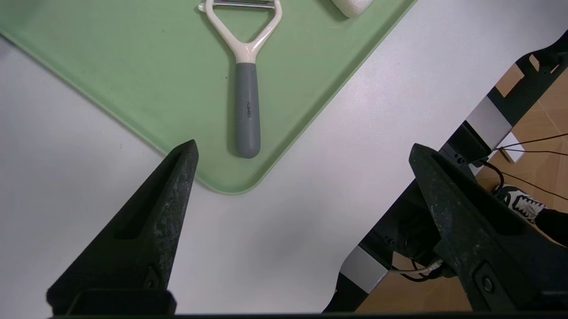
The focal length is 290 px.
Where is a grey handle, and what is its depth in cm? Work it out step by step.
Location: (247, 115)
Opposite edges: (245, 63), (249, 158)
Apparent size = sqrt((249 - 245)^2 + (158 - 63)^2) = 95 px
Physical size ≈ 8.4 cm
Depth = focal length * physical size / apparent size = 290 * 8.4 / 95 = 25.6 cm
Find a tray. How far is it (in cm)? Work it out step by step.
Location: (139, 51)
Opposite edges: (207, 19), (207, 185)
Apparent size = 185 - 19 = 166 px
Physical size ≈ 15.2 cm
Depth = focal length * physical size / apparent size = 290 * 15.2 / 166 = 26.6 cm
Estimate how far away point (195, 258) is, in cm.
29.1
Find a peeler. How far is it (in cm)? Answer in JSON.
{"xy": [245, 50], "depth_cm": 25.0}
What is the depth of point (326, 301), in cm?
33.5
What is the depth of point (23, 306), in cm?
26.6
